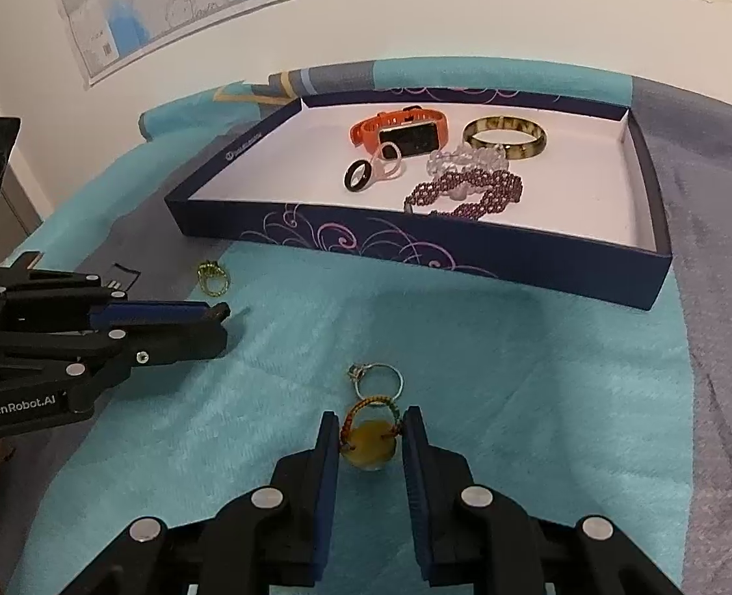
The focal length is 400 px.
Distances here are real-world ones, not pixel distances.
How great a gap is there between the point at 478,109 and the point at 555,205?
0.430 feet

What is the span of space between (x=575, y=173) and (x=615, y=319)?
123 mm

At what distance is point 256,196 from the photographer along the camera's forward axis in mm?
278

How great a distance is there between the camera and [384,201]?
23.6cm

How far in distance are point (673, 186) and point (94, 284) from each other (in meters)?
0.348

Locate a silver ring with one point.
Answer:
(379,376)

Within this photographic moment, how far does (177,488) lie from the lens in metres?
0.131

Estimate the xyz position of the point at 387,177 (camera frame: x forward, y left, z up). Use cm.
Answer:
(25.4, -1.4, 7.9)

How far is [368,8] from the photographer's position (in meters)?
0.334

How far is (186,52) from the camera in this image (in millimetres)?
454

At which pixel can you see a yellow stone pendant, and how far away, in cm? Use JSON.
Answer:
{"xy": [369, 448], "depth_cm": 11.7}

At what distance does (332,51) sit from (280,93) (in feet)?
0.274

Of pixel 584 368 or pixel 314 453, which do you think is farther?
pixel 584 368

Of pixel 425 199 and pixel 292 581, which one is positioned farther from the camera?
pixel 425 199

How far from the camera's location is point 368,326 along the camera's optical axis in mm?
171

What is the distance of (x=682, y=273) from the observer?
0.153m

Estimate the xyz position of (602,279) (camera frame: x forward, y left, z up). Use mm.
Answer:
(146, -99, 9)

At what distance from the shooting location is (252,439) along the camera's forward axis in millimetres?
142

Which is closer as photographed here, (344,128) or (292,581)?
(292,581)
